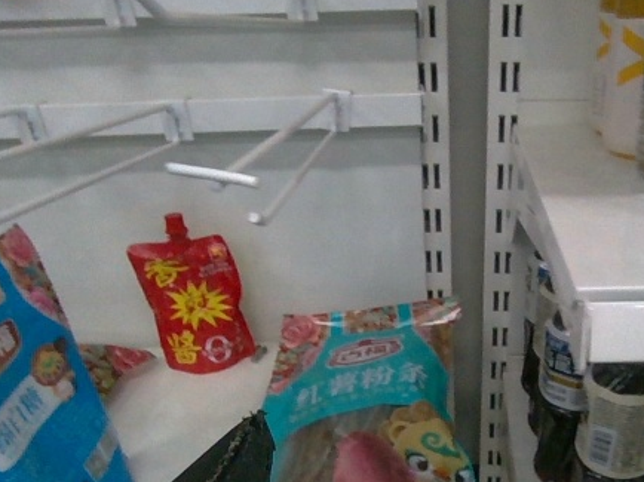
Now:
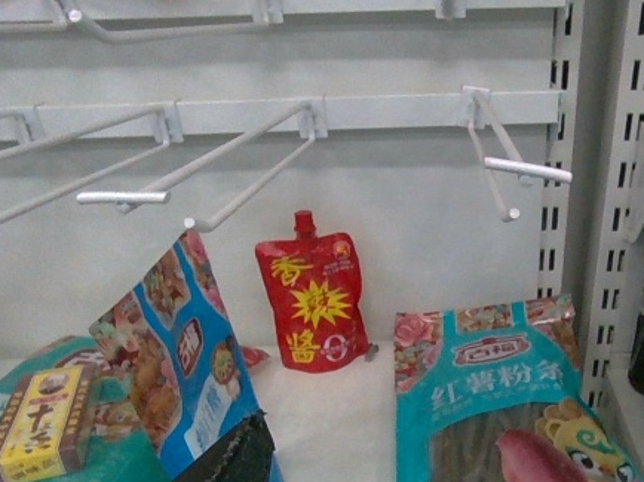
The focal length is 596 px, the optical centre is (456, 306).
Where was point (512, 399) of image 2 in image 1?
[366, 401]
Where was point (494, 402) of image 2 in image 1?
[349, 404]
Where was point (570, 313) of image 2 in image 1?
[456, 315]
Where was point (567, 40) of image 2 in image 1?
[432, 42]
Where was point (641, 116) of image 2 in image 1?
[513, 118]
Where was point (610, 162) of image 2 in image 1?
[487, 164]
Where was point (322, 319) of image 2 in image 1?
[202, 321]
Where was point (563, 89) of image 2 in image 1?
[431, 91]
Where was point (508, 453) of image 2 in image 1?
[343, 455]
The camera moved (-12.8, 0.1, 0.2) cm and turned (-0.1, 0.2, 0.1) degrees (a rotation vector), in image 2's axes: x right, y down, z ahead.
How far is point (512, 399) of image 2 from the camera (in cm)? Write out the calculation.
Match in image 1: (366, 401)
Lens distortion: small
Without the rotation = (366, 401) rotated by (0.1, -0.2, -0.1) degrees = (364, 400)
Shift in x = 364 - 512 = -148 px
Pixels from centre = 364 - 456 = -92 px
Depth = (focal length * move right - pixels from centre * move ahead) / shift = (596 * (-12.8) - (-92) * 0.2) / (-148) = (-7628.8 - (-18.4)) / (-148) = -7610.4 / (-148) = 51.4 cm
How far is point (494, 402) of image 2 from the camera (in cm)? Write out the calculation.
Match in image 1: (349, 404)
Lens distortion: small
Without the rotation = (349, 404) rotated by (0.1, -0.2, -0.1) degrees = (347, 403)
Shift in x = 347 - 494 = -147 px
Pixels from centre = 347 - 456 = -109 px
Depth = (focal length * move right - pixels from centre * move ahead) / shift = (596 * (-12.8) - (-109) * 0.2) / (-147) = (-7628.8 - (-21.8)) / (-147) = -7607 / (-147) = 51.7 cm
